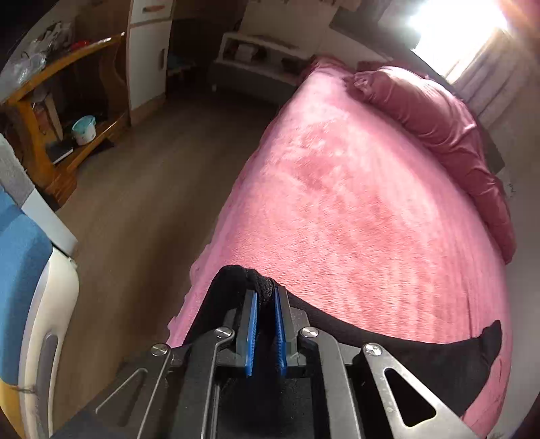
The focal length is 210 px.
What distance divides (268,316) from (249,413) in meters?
0.08

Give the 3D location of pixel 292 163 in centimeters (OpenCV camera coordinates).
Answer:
(4.0, -10.7, 29.2)

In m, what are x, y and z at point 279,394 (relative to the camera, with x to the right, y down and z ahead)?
(0.010, 0.111, 0.114)

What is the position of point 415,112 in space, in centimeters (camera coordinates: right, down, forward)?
(57.0, -46.5, 52.2)

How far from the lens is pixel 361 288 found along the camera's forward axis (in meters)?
0.22

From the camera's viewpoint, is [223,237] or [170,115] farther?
[170,115]

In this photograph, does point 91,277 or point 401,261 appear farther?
point 91,277

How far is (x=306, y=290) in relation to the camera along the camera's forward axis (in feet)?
0.68

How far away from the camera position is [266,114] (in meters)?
1.14

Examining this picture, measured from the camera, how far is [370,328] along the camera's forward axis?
0.655 feet

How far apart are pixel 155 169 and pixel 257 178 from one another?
0.72m

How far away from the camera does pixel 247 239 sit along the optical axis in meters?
0.22

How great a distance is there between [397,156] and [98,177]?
1101 millimetres

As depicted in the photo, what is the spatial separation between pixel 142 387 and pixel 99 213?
84.6cm

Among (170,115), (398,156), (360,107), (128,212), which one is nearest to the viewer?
(398,156)

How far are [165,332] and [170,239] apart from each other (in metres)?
0.31

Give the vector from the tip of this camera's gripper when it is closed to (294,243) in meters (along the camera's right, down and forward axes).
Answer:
(0.033, -0.026, 0.099)

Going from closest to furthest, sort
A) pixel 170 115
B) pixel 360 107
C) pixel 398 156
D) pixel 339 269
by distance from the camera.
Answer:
pixel 339 269 → pixel 398 156 → pixel 360 107 → pixel 170 115

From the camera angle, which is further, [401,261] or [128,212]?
[128,212]

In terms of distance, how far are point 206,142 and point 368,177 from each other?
0.84 m

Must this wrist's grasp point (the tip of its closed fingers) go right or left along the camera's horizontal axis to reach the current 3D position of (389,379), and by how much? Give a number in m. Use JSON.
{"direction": "right", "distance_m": 0.045}

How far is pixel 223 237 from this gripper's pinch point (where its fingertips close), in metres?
0.12

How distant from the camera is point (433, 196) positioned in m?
0.39

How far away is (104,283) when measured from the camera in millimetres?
527

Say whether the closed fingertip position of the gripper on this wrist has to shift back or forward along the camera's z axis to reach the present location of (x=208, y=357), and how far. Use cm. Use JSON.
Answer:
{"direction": "back", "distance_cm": 6.9}

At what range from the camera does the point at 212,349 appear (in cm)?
6.6

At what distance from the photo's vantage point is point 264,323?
0.12 m
